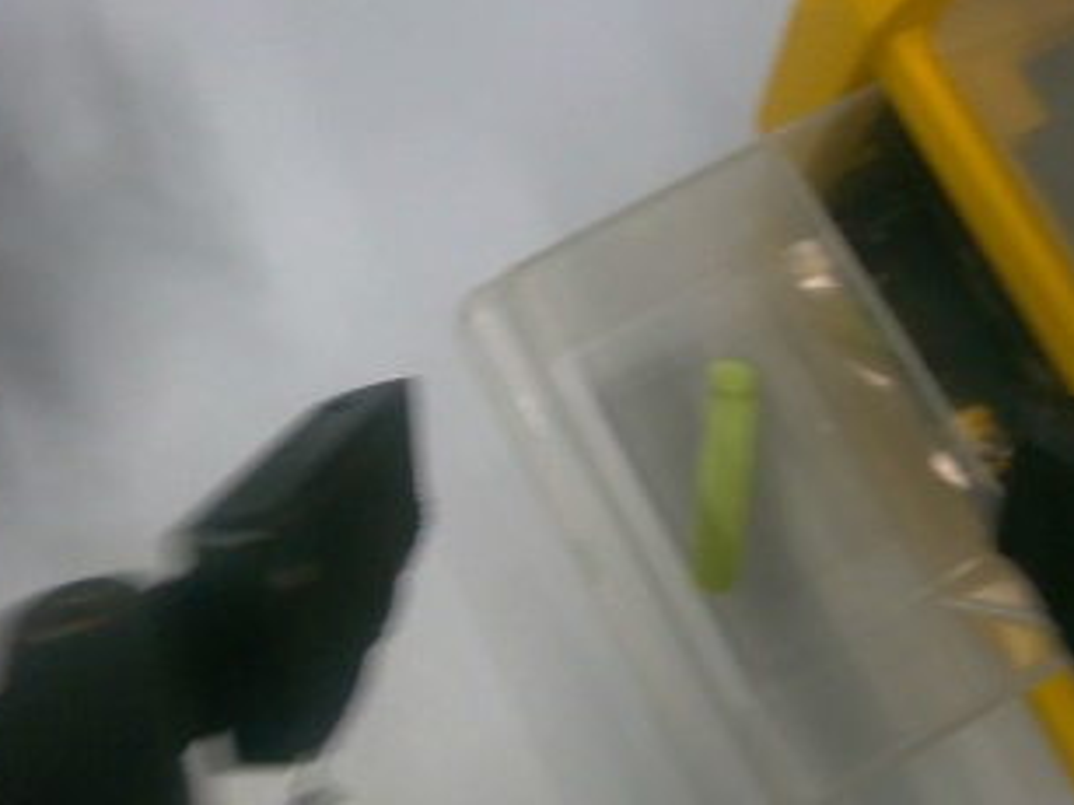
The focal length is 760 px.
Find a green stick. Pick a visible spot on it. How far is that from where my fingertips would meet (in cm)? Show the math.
Where the fingertips would meet: at (692, 428), depth ≈ 11.2 cm
Green stick: at (725, 474), depth ≈ 21.3 cm
Ahead = object depth - fingertip depth = 21.3 - 11.2 = 10.1 cm
Right of the fingertips ≈ 1.7 cm
Down from the fingertips ≈ 1.9 cm
Straight-line distance = √(ahead² + right² + down²) = √(10.1² + 1.7² + 1.9²) = 10.4 cm
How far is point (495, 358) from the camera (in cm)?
15.2
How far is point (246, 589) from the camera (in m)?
0.061
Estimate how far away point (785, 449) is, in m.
0.249
